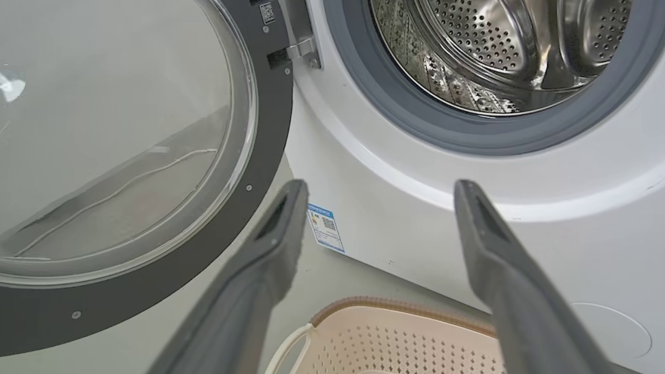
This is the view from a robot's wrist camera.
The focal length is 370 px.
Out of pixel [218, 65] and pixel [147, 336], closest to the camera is pixel [218, 65].
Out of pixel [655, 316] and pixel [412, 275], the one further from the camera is pixel [412, 275].
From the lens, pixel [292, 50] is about 46.6 centimetres away.
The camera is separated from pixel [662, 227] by 32.4 centimetres.
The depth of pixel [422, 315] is 47.0 centimetres.
